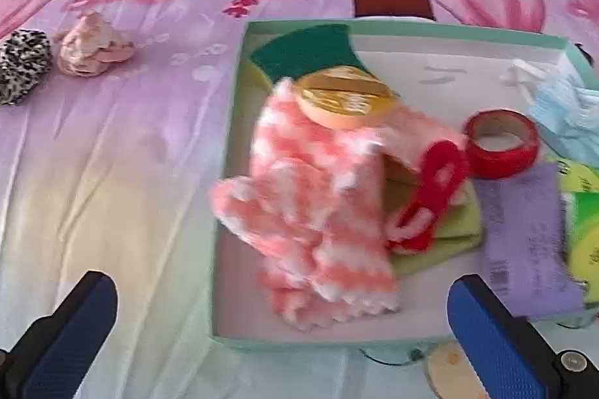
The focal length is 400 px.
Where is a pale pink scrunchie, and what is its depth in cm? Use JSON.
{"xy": [94, 53], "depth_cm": 28.6}
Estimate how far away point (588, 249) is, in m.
0.17
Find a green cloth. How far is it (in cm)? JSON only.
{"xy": [305, 47], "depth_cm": 26.7}
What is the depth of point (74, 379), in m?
0.08
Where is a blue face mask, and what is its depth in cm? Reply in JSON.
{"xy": [577, 116], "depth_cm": 20.1}
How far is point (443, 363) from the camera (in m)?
0.17
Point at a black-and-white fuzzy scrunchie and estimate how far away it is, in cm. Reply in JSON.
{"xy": [11, 76], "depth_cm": 27.4}
